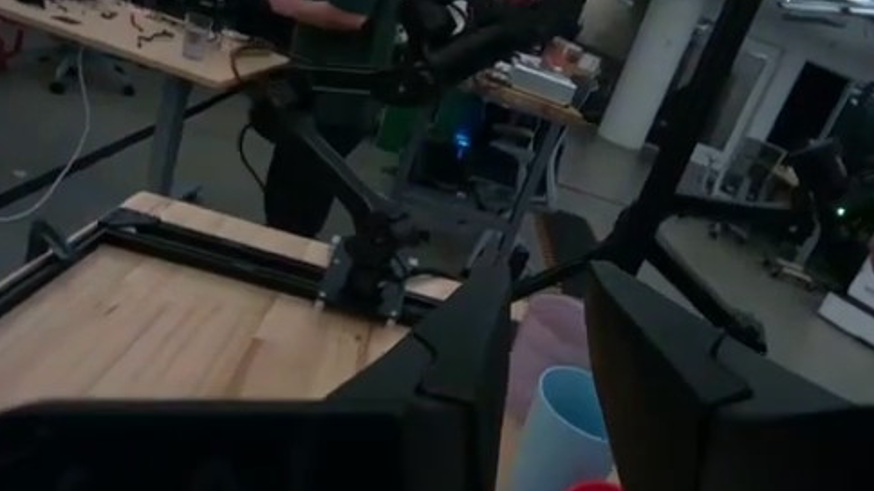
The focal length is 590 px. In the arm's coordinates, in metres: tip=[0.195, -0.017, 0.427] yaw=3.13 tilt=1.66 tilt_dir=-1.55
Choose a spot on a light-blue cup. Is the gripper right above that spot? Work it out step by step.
Light-blue cup: pixel (555, 426)
Spot straight below the gripper: below the picture
Offset right in the picture ≈ 0.097 m
Offset up in the picture ≈ 0.243 m
Picture right, in the arm's axes = (cos(yaw), sin(yaw)) = (cos(3.13), sin(3.13)) = (-1.000, 0.012)
Picture up, in the arm's axes = (-sin(yaw), cos(yaw)) = (-0.012, -1.000)
Move = offset right * picture right + offset up * picture up = 0.097 * (-1.000, 0.012) + 0.243 * (-0.012, -1.000) = (-0.100, -0.242) m
New position = tip + move = (0.195, -0.017) + (-0.100, -0.242) = (0.095, -0.259) m
Distance to move = sqrt((-0.100)^2 + (-0.242)^2) = 0.262 m
Lined up (within 0.02 m)? 0.262 >= 0.02, so no
